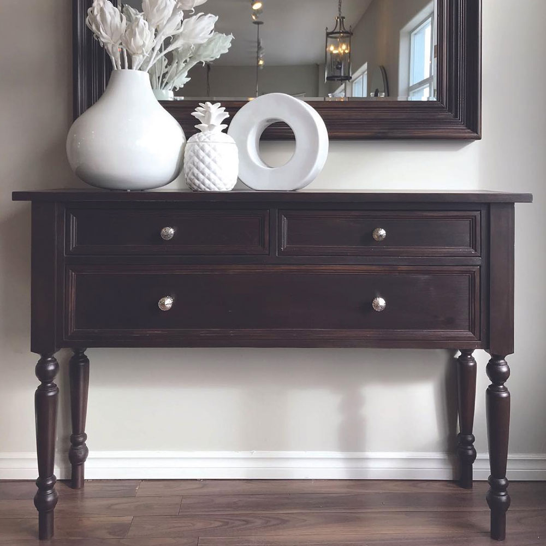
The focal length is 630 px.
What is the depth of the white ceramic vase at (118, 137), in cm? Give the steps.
Endpoints: (126, 69), (126, 190)
Physical size ≈ 29.7 cm
Size in pixels = 190 - 69 = 121 px
Depth = focal length * physical size / size in pixels = 630 * 29.7 / 121 = 154.6 cm
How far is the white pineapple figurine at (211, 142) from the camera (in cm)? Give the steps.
Endpoints: (209, 101), (209, 191)
Physical size ≈ 22.2 cm
Size in pixels = 191 - 101 = 90 px
Depth = focal length * physical size / size in pixels = 630 * 22.2 / 90 = 155.4 cm
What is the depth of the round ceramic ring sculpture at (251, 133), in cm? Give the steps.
Endpoints: (227, 133), (328, 133)
Physical size ≈ 26.3 cm
Size in pixels = 328 - 227 = 101 px
Depth = focal length * physical size / size in pixels = 630 * 26.3 / 101 = 164.0 cm
